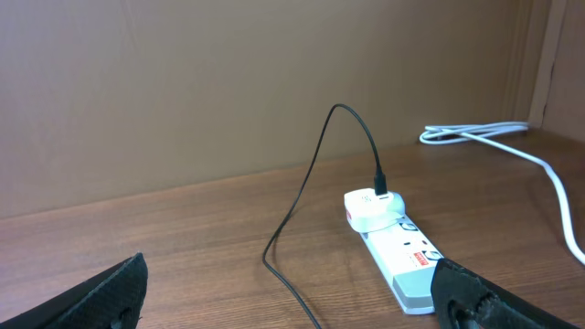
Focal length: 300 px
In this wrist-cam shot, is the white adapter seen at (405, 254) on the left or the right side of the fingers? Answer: right
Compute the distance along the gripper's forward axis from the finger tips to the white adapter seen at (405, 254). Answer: 17.7 cm
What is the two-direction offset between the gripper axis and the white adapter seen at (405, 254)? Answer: right: 12.3 cm, down: 14.9 cm
